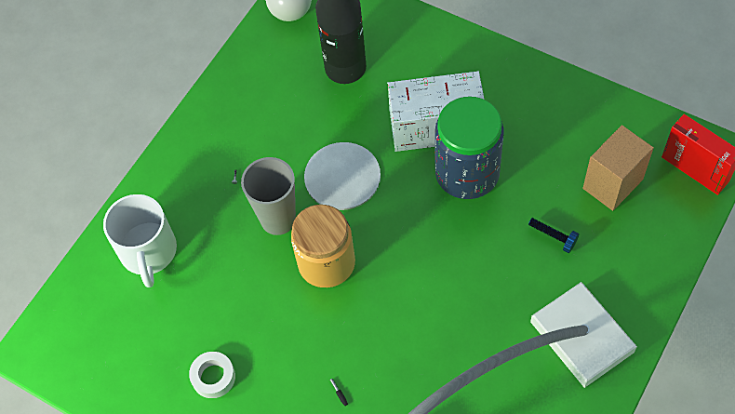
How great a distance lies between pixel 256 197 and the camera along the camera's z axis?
1.477 m

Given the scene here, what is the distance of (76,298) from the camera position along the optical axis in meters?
1.477

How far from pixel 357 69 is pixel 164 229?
1.191 feet

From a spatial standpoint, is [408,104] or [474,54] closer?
[408,104]

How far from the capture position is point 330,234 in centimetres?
138.7

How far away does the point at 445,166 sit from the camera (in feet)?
4.780

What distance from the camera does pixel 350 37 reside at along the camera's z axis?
59.74 inches

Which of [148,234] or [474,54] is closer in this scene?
[148,234]

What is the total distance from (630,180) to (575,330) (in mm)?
222

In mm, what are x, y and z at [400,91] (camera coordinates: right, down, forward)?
(44, -153, 1508)

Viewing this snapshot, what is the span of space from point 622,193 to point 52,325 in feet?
2.483

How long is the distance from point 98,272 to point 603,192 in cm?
67.0

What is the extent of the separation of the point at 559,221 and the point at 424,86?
252 mm

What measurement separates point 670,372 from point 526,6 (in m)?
0.885

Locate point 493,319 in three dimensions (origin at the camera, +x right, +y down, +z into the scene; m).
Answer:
(0.159, 0.142, 1.432)

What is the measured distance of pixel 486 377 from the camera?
139.7 centimetres

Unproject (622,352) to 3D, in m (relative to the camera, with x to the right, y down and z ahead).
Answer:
(0.310, 0.176, 1.376)

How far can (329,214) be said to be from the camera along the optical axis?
1.400 meters

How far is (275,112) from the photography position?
1594mm

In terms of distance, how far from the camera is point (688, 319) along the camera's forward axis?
7.107 feet
